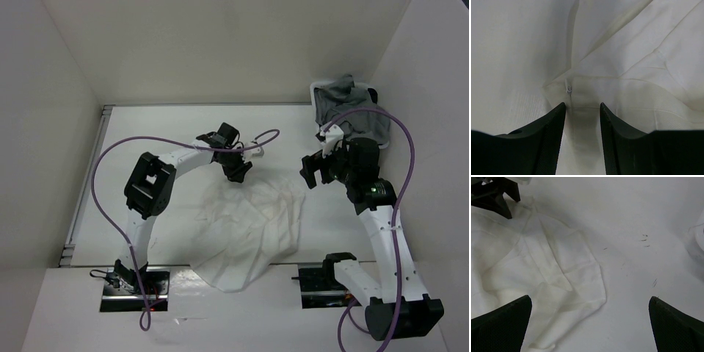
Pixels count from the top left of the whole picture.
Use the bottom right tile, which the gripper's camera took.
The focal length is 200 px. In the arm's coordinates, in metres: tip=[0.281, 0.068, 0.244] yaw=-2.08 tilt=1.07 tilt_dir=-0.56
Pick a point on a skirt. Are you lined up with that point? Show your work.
Skirt: pixel (532, 265)
Where the gripper would land if lowered straight down: (585, 308)
Error right in the image ≈ -0.098 m
Error up in the image ≈ 0.077 m
Image right, in the arm's axes = (cos(yaw), sin(yaw)) = (cos(-2.08), sin(-2.08)) = (-0.487, -0.873)
Image up, in the arm's axes = (-sin(yaw), cos(yaw)) = (0.873, -0.487)
Move = error right × image right + error up × image up = -0.098 × (-0.487, -0.873) + 0.077 × (0.873, -0.487) = (0.115, 0.048) m
Target = tip + move = (0.281, 0.068) + (0.115, 0.048) = (0.396, 0.116) m
Distance to move = √(0.115² + 0.048²) = 0.125 m
Lined up (within 0.02 m)? 0.125 ≥ 0.02, so no
